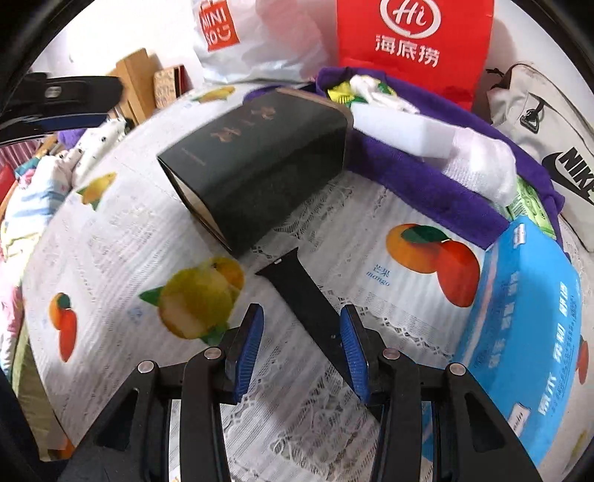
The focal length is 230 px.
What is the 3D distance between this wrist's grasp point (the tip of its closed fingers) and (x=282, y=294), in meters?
0.019

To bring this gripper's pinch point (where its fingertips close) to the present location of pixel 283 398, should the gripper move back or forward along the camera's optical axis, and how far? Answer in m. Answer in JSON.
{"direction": "back", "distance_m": 0.023}

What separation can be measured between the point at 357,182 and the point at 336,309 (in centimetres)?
10.7

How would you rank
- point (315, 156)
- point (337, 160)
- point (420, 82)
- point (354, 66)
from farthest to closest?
point (354, 66) > point (420, 82) > point (337, 160) > point (315, 156)

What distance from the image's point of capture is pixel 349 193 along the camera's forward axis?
175mm

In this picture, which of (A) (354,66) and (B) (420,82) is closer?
(B) (420,82)

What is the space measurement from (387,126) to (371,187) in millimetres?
53

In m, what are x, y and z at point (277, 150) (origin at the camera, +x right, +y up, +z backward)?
(-0.013, 0.056, -0.115)

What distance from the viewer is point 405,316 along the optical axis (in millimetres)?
127

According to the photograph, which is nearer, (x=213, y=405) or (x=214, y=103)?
(x=213, y=405)

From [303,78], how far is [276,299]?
0.348 metres

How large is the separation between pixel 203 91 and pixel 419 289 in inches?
18.02

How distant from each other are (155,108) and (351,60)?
2.488ft

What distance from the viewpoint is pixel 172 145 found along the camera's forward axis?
0.124 meters

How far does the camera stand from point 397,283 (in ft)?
0.454

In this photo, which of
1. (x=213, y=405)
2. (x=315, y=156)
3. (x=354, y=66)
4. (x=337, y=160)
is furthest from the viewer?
(x=354, y=66)

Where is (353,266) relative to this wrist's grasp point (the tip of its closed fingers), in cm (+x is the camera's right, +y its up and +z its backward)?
(3.2, 2.7, -1.6)

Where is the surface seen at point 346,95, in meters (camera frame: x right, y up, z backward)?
(0.049, 0.174, -0.207)

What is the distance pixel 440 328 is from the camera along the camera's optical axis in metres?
0.122

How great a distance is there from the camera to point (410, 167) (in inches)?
5.70

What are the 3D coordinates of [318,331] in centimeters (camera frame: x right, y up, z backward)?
(0.9, -4.5, -12.5)

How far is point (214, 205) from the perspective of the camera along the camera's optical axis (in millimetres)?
102

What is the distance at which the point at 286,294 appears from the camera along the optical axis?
0.137 meters

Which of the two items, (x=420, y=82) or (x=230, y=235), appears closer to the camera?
(x=230, y=235)

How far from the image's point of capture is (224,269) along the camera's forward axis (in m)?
0.147

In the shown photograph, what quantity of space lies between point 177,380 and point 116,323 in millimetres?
111

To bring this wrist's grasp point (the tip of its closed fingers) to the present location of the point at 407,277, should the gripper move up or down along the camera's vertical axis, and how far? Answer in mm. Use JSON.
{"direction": "up", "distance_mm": 20}
